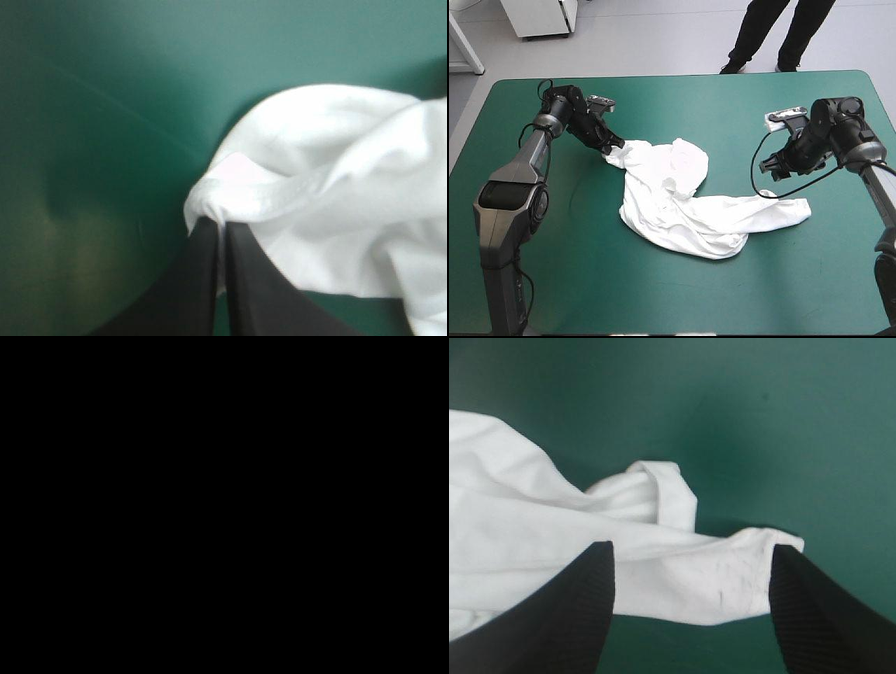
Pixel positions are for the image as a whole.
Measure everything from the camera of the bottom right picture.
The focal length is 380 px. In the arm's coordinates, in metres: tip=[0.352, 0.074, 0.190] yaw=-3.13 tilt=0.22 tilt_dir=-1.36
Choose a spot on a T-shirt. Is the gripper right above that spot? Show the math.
T-shirt: at (519, 512)
Where the gripper would land: (697, 498)
Error right in the image ≈ -0.108 m
Error up in the image ≈ -0.014 m
Image right, in the arm's axes = (cos(yaw), sin(yaw)) = (cos(-3.13), sin(-3.13)) = (-1.000, -0.012)
Image up, in the arm's axes = (-sin(yaw), cos(yaw)) = (0.012, -1.000)
Move = error right × image right + error up × image up = -0.108 × (-1.000, -0.012) + (-0.014) × (0.012, -1.000) = (0.108, 0.015) m
New position = tip + move = (0.352, 0.074) + (0.108, 0.015) = (0.460, 0.089) m
Distance to move = √(0.108² + 0.015²) = 0.109 m
Lined up (within 0.02 m)? 0.109 ≥ 0.02, so no
